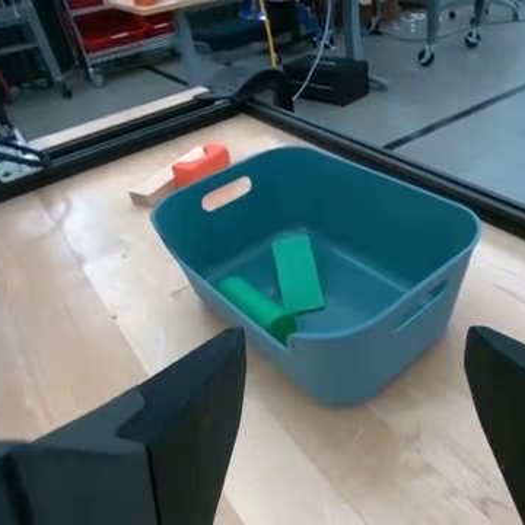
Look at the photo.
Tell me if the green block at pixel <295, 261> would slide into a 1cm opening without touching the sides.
no
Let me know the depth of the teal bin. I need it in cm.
Measured from the camera, the teal bin is 34.5cm away.
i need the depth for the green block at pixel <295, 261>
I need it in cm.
The distance from the camera to the green block at pixel <295, 261> is 36.1cm.
